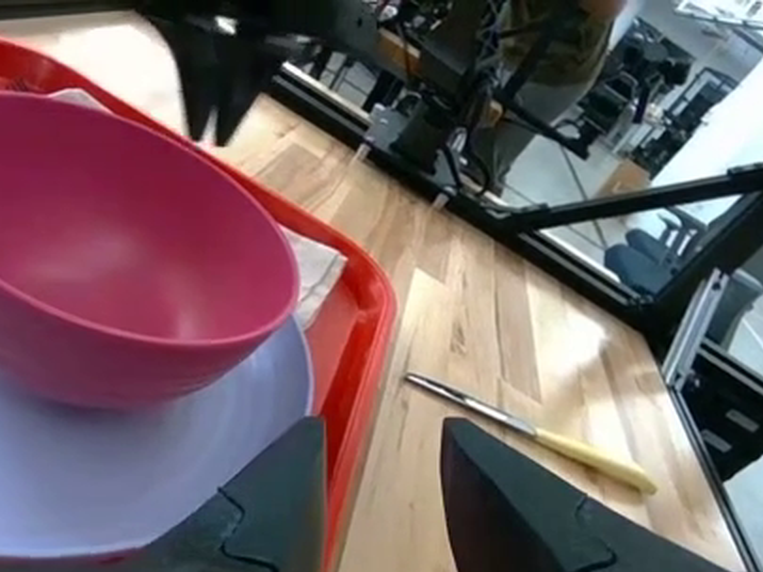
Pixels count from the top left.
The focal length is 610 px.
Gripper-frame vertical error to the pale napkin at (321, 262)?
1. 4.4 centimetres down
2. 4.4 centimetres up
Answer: 1. 4.4 centimetres down
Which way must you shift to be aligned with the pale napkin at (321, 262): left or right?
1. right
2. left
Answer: 2. left
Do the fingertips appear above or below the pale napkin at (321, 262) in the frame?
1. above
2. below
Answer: 2. below
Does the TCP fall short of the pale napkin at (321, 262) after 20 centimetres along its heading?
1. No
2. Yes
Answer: 2. Yes
